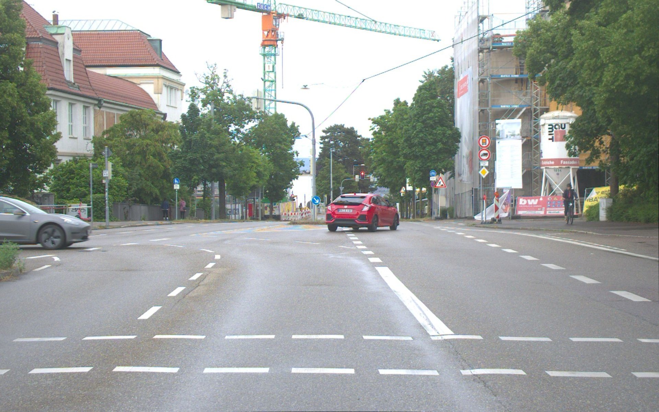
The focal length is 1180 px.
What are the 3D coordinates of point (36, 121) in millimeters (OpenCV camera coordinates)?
(-15332, -4228, 62094)

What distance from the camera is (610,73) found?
41.9m

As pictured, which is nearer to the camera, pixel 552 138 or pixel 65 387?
pixel 65 387

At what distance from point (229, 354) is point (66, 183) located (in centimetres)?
6154

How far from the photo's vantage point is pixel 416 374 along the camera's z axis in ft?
31.9

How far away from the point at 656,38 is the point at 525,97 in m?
38.4

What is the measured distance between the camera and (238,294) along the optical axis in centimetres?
1711

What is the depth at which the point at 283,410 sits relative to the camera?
26.3 ft

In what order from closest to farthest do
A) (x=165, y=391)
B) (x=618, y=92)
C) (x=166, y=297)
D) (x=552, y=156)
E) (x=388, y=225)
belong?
1. (x=165, y=391)
2. (x=166, y=297)
3. (x=618, y=92)
4. (x=388, y=225)
5. (x=552, y=156)

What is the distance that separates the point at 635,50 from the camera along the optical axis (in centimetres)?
4015

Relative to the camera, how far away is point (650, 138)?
41.5 m

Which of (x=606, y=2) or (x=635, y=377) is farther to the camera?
(x=606, y=2)

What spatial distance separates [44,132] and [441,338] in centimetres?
5271

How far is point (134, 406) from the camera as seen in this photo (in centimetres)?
802

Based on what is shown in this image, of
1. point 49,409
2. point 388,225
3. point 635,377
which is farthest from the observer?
point 388,225

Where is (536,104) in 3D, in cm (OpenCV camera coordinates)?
(1380, -634, 7753)

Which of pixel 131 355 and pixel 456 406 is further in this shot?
pixel 131 355

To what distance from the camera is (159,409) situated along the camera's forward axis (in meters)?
7.97

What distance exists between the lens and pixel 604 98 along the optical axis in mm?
46312

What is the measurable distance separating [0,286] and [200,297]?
4474 millimetres

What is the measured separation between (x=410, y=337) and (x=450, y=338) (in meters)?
0.41

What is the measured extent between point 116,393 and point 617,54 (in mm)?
34135

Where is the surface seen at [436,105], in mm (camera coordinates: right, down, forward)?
(7273, -6353, 78335)
